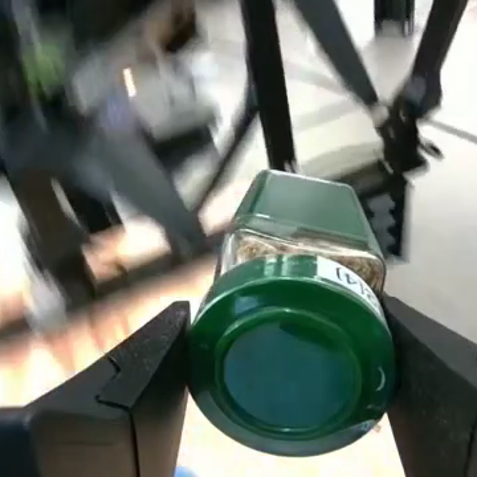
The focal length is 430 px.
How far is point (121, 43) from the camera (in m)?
0.159
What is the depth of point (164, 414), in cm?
8.3
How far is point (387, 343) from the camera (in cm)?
8.3
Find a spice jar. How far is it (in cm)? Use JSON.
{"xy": [292, 343], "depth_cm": 8.4}
